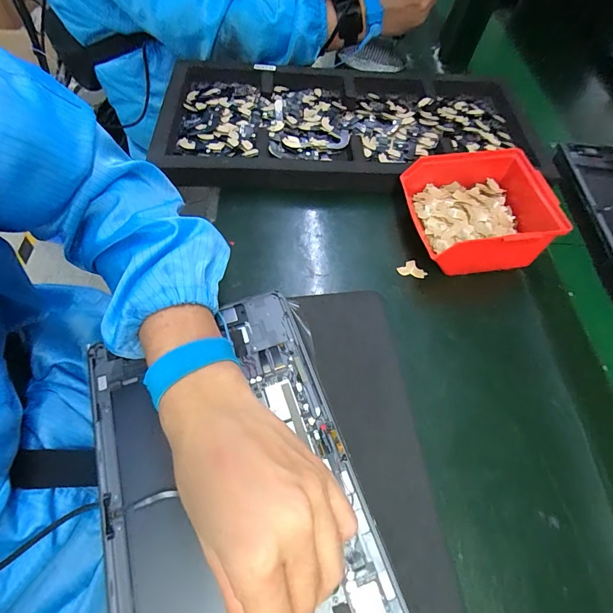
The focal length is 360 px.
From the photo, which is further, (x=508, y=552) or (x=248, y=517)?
(x=508, y=552)

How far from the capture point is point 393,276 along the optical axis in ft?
1.262

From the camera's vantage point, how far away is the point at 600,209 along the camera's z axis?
42.4 cm

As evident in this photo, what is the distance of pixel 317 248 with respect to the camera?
0.391 m

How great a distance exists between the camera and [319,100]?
19.79 inches

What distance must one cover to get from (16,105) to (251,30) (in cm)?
38.4

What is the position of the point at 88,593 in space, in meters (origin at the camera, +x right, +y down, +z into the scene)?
(-0.203, 0.268, 0.350)

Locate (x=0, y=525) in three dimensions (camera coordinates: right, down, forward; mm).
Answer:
(-247, 176, 301)

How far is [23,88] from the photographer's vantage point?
22.8 cm

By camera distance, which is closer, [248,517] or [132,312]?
[248,517]

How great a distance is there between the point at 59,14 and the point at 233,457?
2.534 feet

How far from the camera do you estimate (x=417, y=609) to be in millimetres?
238

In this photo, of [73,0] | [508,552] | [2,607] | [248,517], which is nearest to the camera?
[248,517]

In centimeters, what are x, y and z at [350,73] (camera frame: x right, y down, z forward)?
(6.5, -34.6, 52.2)

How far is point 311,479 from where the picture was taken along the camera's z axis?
0.195 metres

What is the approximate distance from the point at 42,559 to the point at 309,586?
282 millimetres

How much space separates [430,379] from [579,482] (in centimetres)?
13.6

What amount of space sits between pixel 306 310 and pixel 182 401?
5.79 inches

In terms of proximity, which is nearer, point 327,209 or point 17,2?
point 327,209

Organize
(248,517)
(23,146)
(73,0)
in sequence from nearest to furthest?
(248,517), (23,146), (73,0)

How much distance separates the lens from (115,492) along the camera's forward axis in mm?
255

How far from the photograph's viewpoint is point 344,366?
1.012ft

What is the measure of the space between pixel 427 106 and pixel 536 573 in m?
0.521
